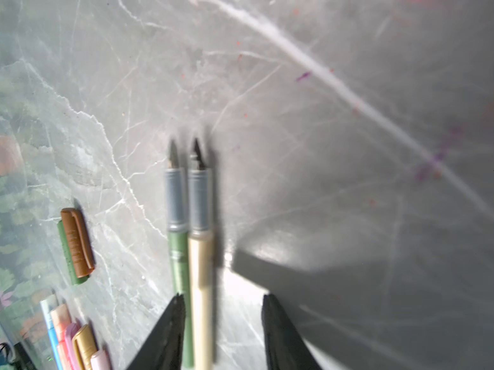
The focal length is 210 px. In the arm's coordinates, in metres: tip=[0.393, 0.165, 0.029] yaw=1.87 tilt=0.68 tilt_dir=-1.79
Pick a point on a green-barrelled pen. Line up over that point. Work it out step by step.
Green-barrelled pen: at (180, 261)
Going straight down, the gripper lands at: (237, 286)
Error right in the image ≈ -0.029 m
Error up in the image ≈ 0.009 m
Image right, in the arm's axes = (cos(yaw), sin(yaw)) = (cos(1.87), sin(1.87)) = (-0.295, 0.956)
Image up, in the arm's axes = (-sin(yaw), cos(yaw)) = (-0.956, -0.295)
Move = error right × image right + error up × image up = -0.029 × (-0.295, 0.956) + 0.009 × (-0.956, -0.295) = (0.000, -0.030) m
Goal = tip + move = (0.393, 0.165) + (0.000, -0.030) = (0.393, 0.135) m
Distance to move = √(0.000² + (-0.030)²) = 0.030 m
Lined up before moving (within 0.02 m)? 0.030 ≥ 0.02, so no
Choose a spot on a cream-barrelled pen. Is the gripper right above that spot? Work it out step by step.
Cream-barrelled pen: at (199, 264)
Going straight down, the gripper lands at: (237, 286)
Error right in the image ≈ -0.017 m
Error up in the image ≈ 0.010 m
Image right, in the arm's axes = (cos(yaw), sin(yaw)) = (cos(1.87), sin(1.87)) = (-0.295, 0.956)
Image up, in the arm's axes = (-sin(yaw), cos(yaw)) = (-0.956, -0.295)
Move = error right × image right + error up × image up = -0.017 × (-0.295, 0.956) + 0.010 × (-0.956, -0.295) = (-0.005, -0.019) m
Goal = tip + move = (0.393, 0.165) + (-0.005, -0.019) = (0.388, 0.146) m
Distance to move = √((-0.005)² + (-0.019)²) = 0.01965 m
Lined up (within 0.02 m)? 0.01965 < 0.02, so yes
